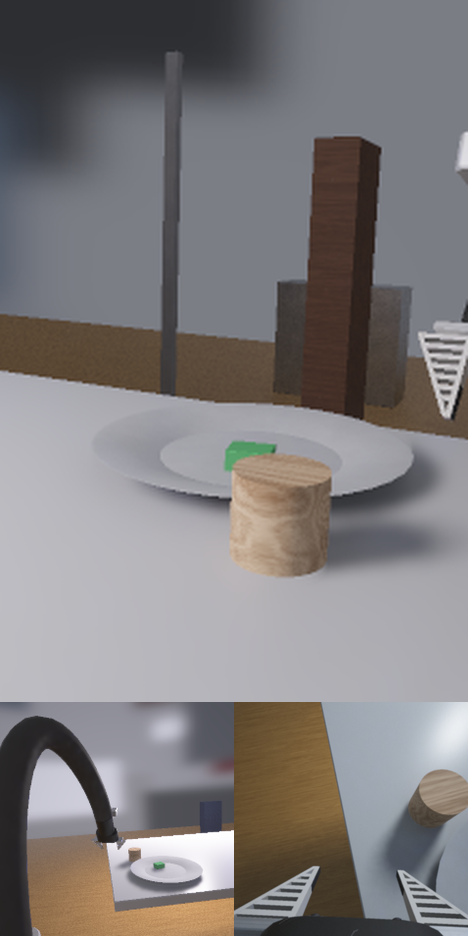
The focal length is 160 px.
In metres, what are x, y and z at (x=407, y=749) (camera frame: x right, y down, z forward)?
(0.092, -0.114, 0.258)

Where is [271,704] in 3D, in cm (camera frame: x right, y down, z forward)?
(-59.9, -87.5, 127.5)

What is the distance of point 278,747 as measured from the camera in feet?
3.701

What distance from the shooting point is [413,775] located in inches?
9.48

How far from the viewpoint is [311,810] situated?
0.952 meters

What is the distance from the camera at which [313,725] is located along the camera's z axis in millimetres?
1166

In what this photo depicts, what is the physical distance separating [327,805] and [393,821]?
76.0 centimetres

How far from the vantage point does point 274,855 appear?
888mm

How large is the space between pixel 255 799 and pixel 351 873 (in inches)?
28.60

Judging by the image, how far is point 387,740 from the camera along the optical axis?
267 mm

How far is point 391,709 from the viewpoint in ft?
0.948

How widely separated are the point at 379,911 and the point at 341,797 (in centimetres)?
15.6

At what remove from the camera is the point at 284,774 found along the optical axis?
1052mm

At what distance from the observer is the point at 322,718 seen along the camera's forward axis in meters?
1.182

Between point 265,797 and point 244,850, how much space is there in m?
0.319

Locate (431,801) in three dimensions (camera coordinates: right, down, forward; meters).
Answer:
(0.088, -0.019, 0.171)

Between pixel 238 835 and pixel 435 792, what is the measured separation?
1059mm
